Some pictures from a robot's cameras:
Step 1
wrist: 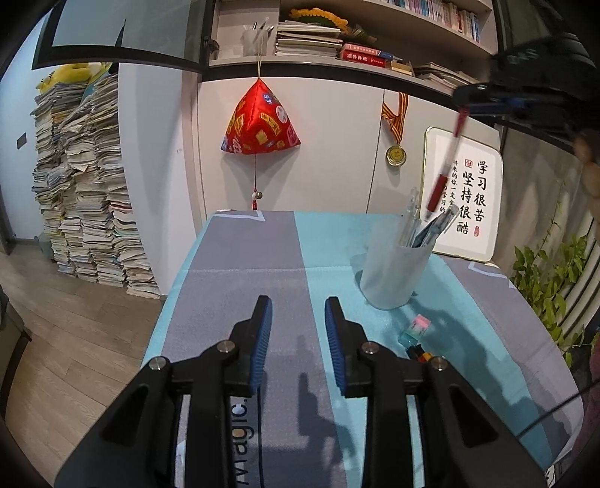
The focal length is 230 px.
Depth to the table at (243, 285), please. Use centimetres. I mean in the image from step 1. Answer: 28.6 cm.
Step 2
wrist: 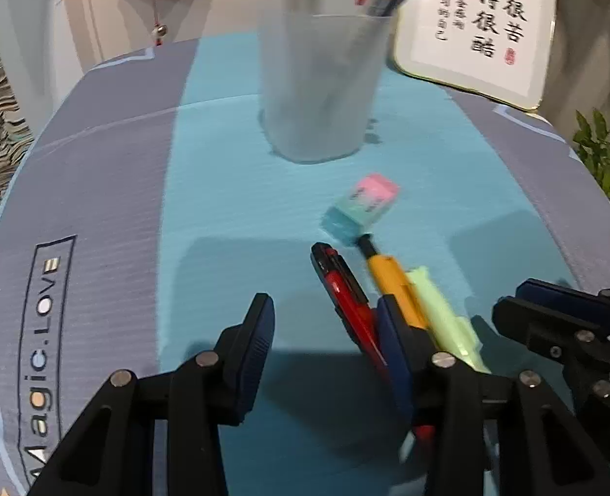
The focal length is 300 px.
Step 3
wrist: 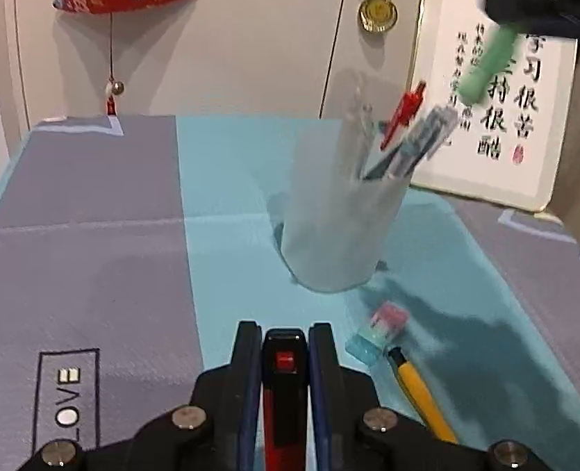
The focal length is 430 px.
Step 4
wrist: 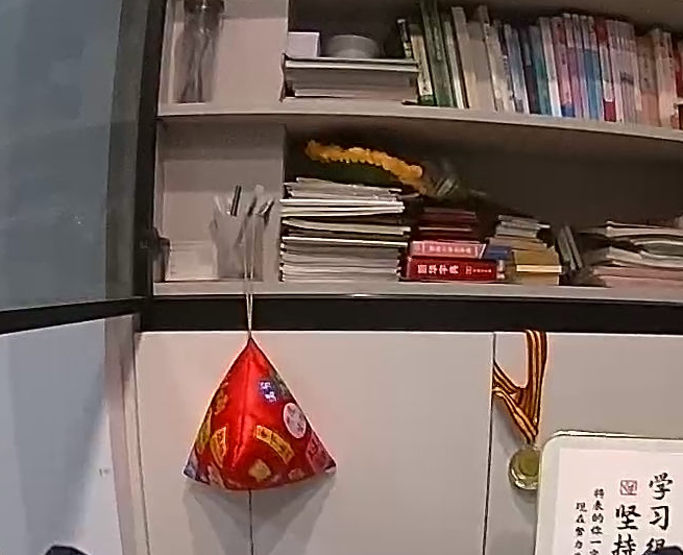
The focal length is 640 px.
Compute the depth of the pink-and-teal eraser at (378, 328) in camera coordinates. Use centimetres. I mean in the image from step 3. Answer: 26.3 cm.
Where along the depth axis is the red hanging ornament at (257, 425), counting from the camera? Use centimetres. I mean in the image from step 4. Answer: 76.6 cm.
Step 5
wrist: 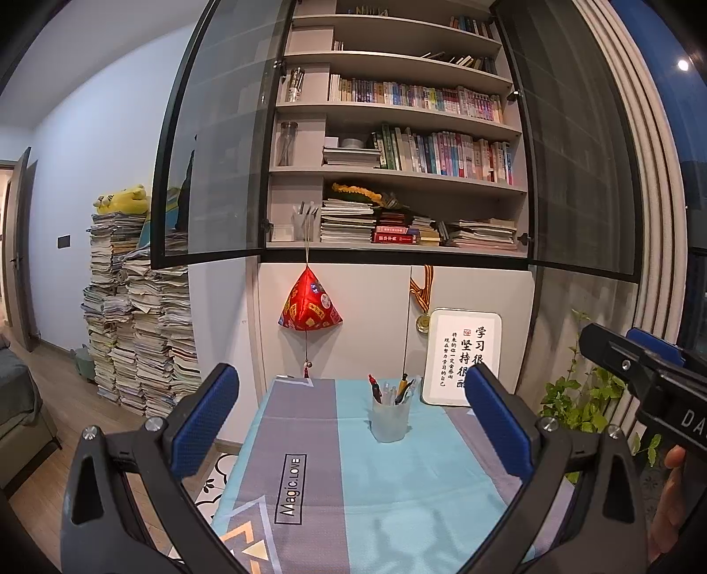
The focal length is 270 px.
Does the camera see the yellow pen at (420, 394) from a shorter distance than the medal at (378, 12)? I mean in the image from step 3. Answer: Yes.
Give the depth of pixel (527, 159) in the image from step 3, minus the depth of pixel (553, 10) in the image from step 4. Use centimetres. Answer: -66.2 cm.
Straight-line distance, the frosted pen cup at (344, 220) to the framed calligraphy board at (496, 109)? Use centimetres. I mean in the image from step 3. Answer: 25.7 cm.
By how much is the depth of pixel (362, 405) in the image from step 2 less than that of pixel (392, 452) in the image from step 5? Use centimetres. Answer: 32.9 cm.
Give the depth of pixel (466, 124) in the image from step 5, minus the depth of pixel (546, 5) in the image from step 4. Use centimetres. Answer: -15.9 cm.
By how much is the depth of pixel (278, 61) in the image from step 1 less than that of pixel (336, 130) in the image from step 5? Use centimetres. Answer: 53.7 cm.
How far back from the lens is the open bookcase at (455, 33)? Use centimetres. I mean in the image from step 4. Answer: 105.3 cm.
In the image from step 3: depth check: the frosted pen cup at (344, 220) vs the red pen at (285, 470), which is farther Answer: The frosted pen cup.
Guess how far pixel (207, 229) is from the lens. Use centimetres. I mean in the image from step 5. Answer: 54.2 cm.
